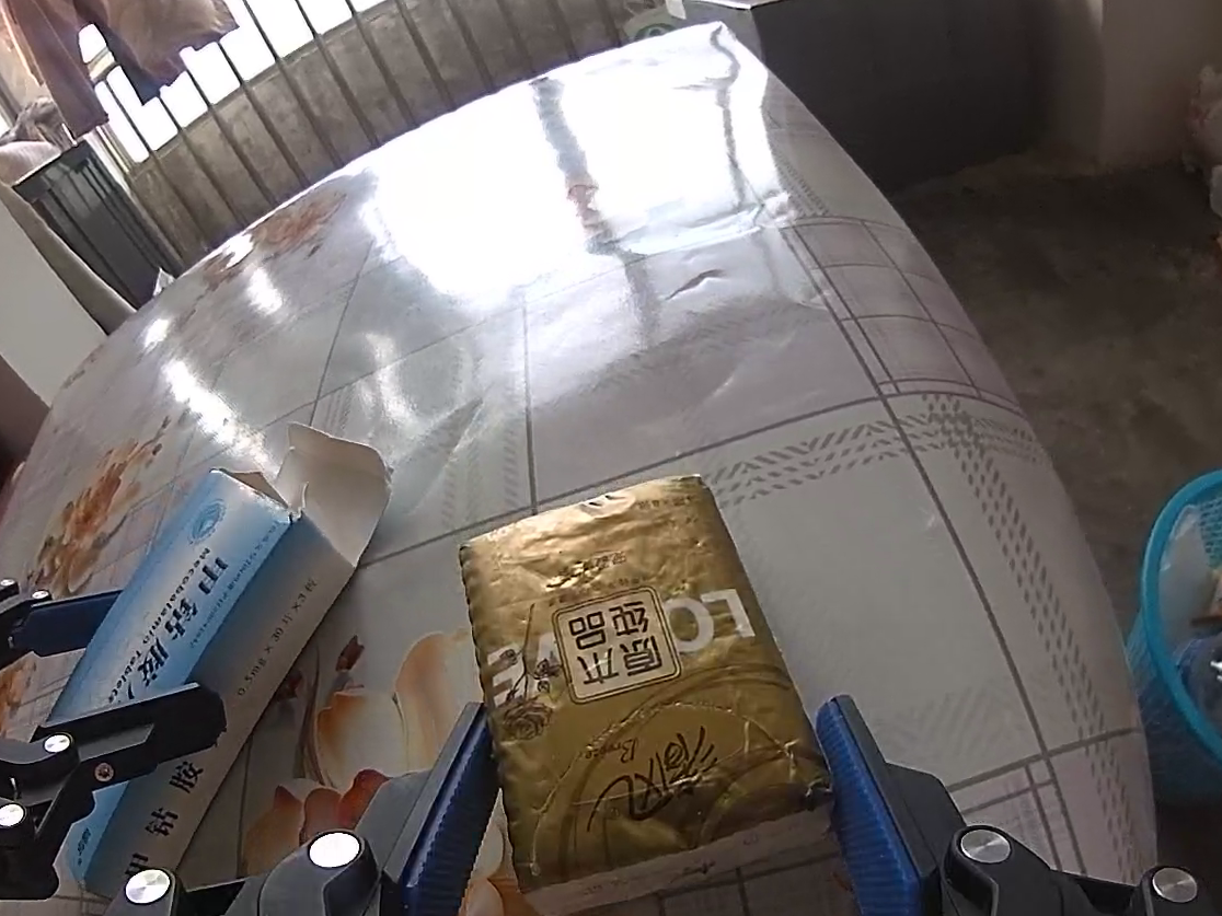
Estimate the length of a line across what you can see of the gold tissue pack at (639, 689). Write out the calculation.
Real span ≈ 4.9 cm
Edge pixels: (491, 735), (776, 647)
Span in pixels = √((776 - 491)² + (735 - 647)²) = 298 px
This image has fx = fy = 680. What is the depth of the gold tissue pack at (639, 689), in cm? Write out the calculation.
Distance = focal length × real span / span in pixels = 680 × 4.9 / 298 = 11.2 cm
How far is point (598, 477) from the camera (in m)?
0.175
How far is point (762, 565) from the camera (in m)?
0.147
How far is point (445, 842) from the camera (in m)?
0.083
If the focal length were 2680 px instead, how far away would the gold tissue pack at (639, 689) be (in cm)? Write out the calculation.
Distance = focal length × real span / span in pixels = 2680 × 4.9 / 298 = 44.1 cm
